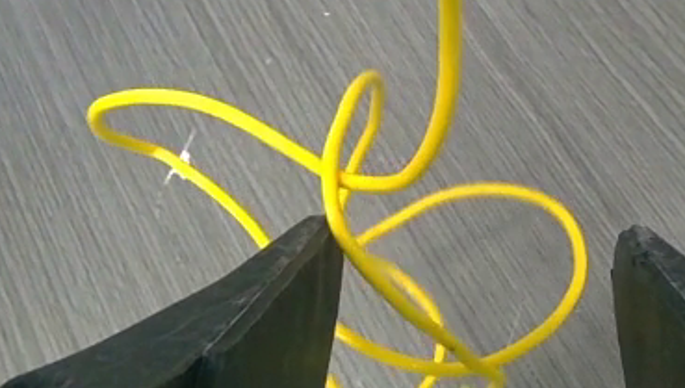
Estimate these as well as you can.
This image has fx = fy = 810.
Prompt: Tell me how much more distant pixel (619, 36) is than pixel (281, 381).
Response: 17.9cm

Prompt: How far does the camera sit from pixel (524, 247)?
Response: 28.2cm

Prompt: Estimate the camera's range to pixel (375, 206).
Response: 30.3cm

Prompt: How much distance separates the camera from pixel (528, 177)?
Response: 28.8cm

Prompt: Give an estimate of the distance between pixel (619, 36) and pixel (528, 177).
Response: 6.6cm

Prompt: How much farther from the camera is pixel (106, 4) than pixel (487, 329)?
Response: 8.7cm

